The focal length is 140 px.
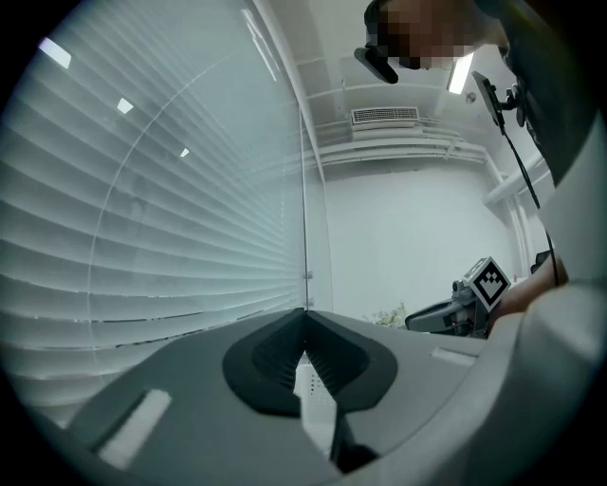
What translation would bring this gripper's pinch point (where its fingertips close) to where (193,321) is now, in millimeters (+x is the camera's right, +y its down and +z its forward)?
(-146, 48, 29)

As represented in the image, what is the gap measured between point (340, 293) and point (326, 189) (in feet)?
5.112

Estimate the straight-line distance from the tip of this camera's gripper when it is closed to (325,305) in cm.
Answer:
106.2

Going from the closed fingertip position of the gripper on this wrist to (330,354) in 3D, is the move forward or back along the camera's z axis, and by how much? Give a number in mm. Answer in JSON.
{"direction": "back", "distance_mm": 32}

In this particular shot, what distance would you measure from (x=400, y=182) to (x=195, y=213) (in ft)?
8.389

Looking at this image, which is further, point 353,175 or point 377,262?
point 353,175

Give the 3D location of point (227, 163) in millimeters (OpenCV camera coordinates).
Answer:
(-140, -142, 226)

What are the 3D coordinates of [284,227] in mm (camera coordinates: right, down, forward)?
(-61, -43, 447)

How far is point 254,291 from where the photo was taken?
275mm

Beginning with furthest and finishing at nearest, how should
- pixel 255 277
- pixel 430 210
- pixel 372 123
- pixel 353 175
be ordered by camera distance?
pixel 353 175, pixel 430 210, pixel 372 123, pixel 255 277

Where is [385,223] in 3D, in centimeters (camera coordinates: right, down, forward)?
(112.0, -23.7, 178.8)

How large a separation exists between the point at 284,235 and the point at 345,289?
1.473 m

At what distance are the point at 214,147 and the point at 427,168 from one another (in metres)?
3.000

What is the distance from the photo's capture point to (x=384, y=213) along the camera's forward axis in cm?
183.4

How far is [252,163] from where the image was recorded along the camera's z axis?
1.010ft

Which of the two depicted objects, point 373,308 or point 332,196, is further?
point 332,196

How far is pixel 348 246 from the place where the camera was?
5.934 feet

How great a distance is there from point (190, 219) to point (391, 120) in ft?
7.417

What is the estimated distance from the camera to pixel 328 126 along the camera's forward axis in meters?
1.818

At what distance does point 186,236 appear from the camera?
0.150 metres

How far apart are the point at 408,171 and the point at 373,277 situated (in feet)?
6.055

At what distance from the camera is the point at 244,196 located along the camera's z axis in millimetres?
275

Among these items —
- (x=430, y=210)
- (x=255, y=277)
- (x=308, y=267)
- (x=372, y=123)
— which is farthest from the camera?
(x=430, y=210)

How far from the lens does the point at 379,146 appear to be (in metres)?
1.692

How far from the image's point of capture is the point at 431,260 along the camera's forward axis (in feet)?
4.920

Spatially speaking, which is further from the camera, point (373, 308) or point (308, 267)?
point (373, 308)

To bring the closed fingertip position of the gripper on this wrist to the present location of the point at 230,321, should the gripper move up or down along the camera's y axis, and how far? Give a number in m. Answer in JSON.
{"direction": "down", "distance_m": 0.078}
